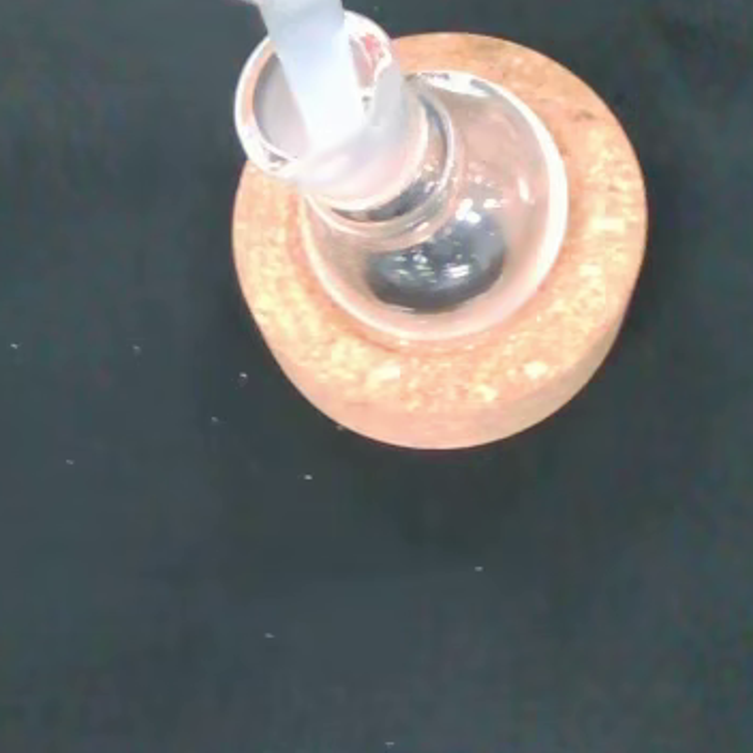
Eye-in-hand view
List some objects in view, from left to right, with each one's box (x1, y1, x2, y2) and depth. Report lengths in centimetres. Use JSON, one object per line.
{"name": "round cork ring", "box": [233, 34, 648, 449], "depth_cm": 23.8}
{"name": "clear glass flask", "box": [235, 13, 567, 342], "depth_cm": 22.5}

